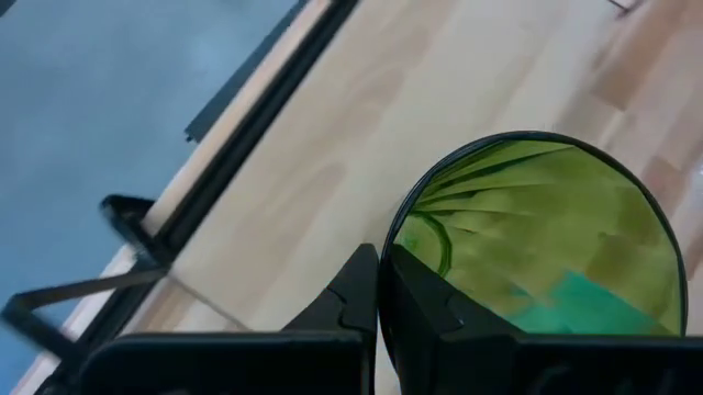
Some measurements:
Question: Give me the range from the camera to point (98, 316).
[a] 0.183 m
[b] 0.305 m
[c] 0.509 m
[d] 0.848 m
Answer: [b] 0.305 m

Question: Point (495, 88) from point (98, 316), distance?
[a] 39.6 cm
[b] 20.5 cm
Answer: [a] 39.6 cm

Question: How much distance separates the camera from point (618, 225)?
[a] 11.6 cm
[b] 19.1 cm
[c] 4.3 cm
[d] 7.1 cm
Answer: [a] 11.6 cm

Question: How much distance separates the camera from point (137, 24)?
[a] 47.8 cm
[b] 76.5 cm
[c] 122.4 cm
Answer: [c] 122.4 cm

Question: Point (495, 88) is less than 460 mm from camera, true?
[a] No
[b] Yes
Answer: [b] Yes

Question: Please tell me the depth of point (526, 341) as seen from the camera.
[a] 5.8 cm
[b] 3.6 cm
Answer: [b] 3.6 cm

